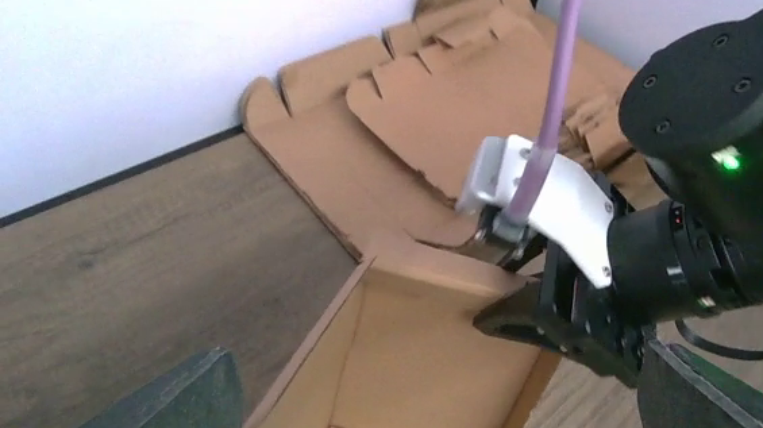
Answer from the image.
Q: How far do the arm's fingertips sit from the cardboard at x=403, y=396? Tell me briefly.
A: Roughly 12.4 in.
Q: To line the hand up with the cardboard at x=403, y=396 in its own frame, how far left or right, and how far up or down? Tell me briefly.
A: Go 1.0 in left and 9.1 in down.
